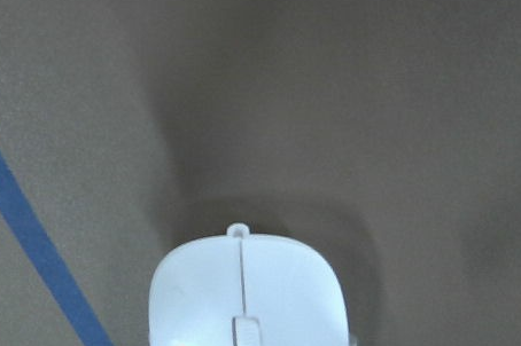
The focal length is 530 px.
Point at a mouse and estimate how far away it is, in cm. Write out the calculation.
Pixel: (250, 321)
Edges: (149, 317), (347, 317)
Size in the image = 347 − 149 = 198 px
Actual size ≈ 5.5 cm
Distance = focal length × actual size / size in the image = 530 × 5.5 / 198 = 14.7 cm
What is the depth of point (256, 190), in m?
0.150
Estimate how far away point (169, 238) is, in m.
0.160
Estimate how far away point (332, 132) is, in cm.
13.9
